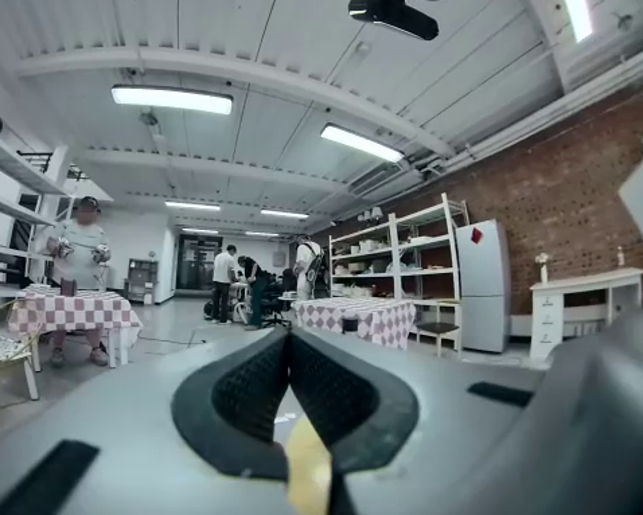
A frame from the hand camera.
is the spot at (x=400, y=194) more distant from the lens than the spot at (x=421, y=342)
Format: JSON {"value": true}
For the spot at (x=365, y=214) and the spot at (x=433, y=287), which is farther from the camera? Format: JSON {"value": "spot at (x=365, y=214)"}
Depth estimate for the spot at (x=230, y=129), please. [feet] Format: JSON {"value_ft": 7.2}
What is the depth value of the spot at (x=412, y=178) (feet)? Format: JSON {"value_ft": 11.0}
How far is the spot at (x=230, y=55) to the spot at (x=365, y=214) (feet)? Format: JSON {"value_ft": 11.2}
